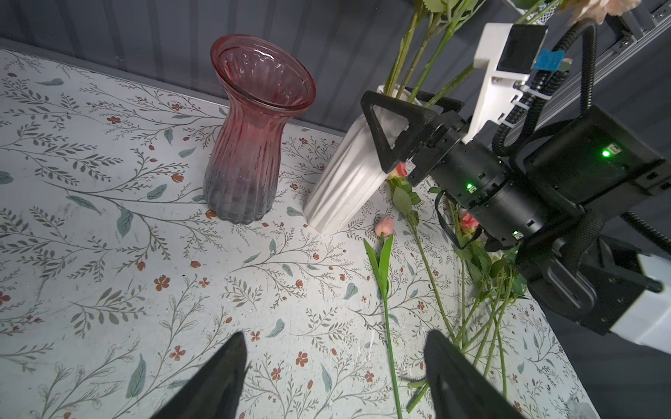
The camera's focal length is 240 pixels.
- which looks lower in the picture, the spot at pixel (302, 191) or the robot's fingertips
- The robot's fingertips
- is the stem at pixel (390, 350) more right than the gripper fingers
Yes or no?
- Yes
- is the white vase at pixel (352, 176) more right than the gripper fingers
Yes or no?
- Yes
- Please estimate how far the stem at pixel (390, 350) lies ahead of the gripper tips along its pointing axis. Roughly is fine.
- 17 centimetres
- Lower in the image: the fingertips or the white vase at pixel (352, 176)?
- The fingertips
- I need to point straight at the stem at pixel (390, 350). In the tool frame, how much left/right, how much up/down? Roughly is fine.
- 9 centimetres right and 26 centimetres down
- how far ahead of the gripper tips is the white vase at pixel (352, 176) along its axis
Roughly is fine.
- 24 centimetres
